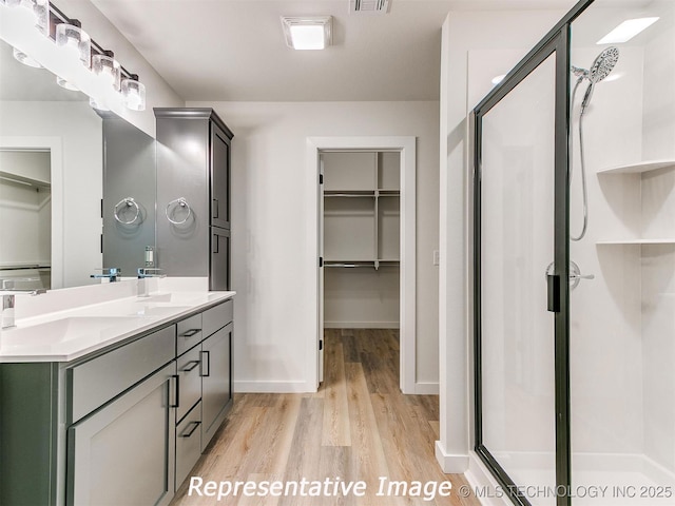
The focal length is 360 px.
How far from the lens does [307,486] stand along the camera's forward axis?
1.79 m

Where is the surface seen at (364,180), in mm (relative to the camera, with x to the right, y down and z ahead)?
(387, -1041, 5125)

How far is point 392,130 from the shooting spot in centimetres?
301

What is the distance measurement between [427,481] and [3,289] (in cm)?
208

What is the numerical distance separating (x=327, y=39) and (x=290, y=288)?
1.85 m

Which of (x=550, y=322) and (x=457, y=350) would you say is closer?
(x=550, y=322)

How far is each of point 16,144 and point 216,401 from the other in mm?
1634

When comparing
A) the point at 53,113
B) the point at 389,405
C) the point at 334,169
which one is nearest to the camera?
the point at 53,113

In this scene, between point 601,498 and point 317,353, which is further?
point 317,353

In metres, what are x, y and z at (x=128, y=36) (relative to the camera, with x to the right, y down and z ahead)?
(-1.26, -1.30, 2.14)

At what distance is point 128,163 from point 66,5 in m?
0.79

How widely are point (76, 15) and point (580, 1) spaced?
218cm

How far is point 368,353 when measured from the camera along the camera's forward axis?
13.6ft

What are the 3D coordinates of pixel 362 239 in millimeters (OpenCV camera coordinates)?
(368, -196, 5281)

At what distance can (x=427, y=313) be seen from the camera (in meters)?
2.98

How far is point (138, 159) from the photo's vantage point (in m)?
2.27

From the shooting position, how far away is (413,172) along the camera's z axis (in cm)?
298

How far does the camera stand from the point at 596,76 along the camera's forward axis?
4.61ft

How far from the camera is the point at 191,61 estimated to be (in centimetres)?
241

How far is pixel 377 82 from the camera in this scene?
2.67m

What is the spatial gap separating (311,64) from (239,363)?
240cm

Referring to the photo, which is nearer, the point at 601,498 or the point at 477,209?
the point at 601,498

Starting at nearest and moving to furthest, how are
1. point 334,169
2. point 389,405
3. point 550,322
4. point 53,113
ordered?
point 550,322 → point 53,113 → point 389,405 → point 334,169
